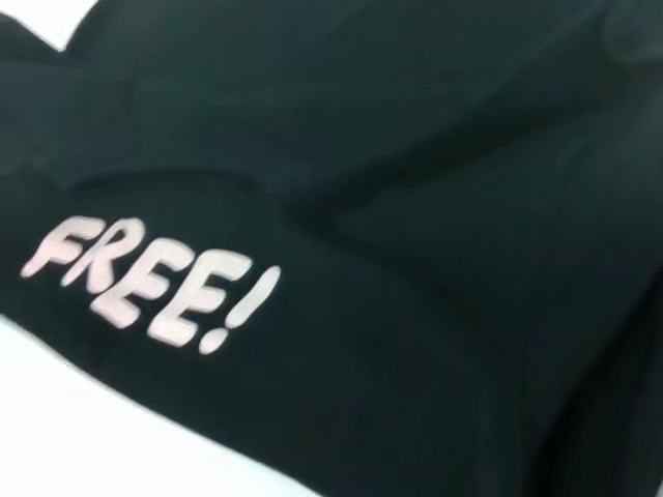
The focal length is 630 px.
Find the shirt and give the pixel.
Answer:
(414, 155)

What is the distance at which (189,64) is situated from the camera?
455 millimetres

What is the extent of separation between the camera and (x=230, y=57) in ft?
1.455

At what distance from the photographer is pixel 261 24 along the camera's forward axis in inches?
17.66

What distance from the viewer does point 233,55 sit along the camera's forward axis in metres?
0.443

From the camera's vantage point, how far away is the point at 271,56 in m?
0.427

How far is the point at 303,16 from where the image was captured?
1.425 ft

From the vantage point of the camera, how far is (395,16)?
396 mm

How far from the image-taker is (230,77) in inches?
17.00
